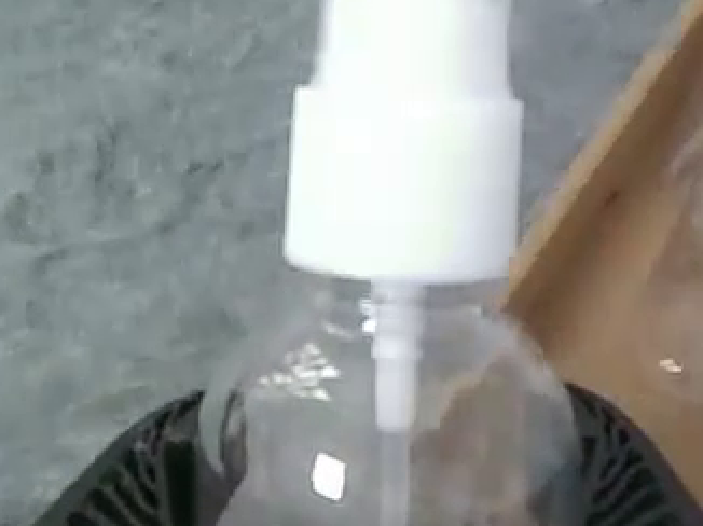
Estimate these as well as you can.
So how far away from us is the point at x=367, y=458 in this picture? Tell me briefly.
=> 11.2 centimeters, roughly.
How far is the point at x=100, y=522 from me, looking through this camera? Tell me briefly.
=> 10.9 centimeters, roughly.
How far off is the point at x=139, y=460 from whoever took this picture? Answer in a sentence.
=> It's 11.9 centimeters away.
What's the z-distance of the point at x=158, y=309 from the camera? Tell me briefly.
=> Somewhere near 28.7 centimeters.
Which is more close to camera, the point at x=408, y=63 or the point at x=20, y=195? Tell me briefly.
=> Should be the point at x=408, y=63.
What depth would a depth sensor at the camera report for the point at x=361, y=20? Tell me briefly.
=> Looks like 11.1 centimeters.
